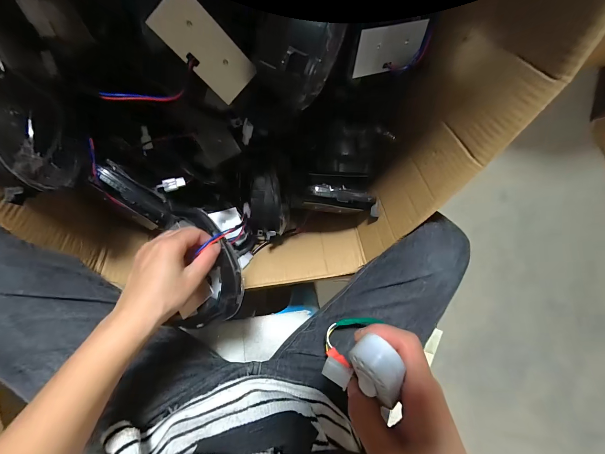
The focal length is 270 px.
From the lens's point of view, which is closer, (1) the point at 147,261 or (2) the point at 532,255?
(1) the point at 147,261

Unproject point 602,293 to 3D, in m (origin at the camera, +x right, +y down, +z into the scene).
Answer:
(1.037, 0.230, 0.928)

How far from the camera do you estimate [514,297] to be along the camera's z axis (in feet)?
2.879

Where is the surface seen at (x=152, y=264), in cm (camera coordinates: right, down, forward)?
(-12.9, 3.2, 23.1)

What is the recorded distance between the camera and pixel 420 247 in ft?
1.180

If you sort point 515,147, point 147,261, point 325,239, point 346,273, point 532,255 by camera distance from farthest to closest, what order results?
1. point 515,147
2. point 532,255
3. point 325,239
4. point 346,273
5. point 147,261

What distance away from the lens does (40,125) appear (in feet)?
0.928

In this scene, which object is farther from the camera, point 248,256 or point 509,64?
point 248,256

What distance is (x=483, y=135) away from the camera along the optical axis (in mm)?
284

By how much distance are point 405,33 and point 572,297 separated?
1.096 metres

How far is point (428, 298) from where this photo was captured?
0.344 metres

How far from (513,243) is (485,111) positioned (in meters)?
0.771

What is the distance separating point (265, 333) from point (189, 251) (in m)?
0.260

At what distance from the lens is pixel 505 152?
983mm

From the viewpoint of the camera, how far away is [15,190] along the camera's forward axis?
0.247 metres

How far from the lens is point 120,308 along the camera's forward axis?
224 millimetres

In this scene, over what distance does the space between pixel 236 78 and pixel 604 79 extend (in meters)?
1.491

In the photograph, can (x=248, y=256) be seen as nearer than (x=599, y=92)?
Yes

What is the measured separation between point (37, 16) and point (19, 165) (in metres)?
0.153

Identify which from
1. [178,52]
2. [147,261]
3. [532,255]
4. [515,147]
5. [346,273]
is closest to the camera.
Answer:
[147,261]

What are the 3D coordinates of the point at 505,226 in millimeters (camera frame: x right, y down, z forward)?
(652, -2, 864)

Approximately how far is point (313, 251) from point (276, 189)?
13.3cm

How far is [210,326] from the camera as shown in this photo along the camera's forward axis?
17.23 inches
